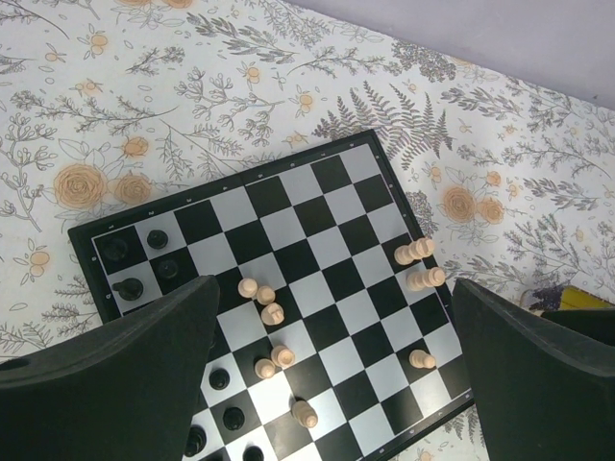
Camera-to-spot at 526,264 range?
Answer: 17.0 inches
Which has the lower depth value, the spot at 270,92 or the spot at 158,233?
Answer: The spot at 158,233
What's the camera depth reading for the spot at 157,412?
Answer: 4.0 inches
